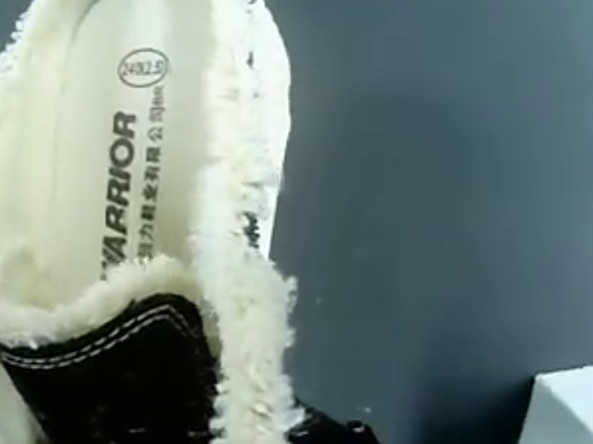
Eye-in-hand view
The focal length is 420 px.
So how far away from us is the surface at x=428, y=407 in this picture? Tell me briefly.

I'd estimate 9 inches.

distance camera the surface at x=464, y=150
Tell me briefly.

9 inches or so.

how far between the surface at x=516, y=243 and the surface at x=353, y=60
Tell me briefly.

It's about 5 inches.

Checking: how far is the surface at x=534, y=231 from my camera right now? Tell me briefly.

Roughly 9 inches.

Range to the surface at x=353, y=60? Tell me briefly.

Looks like 8 inches.

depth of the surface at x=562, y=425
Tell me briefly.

Around 8 inches.

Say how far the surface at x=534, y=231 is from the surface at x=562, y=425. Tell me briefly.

It's about 5 inches.

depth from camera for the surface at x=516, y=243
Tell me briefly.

Maybe 9 inches.

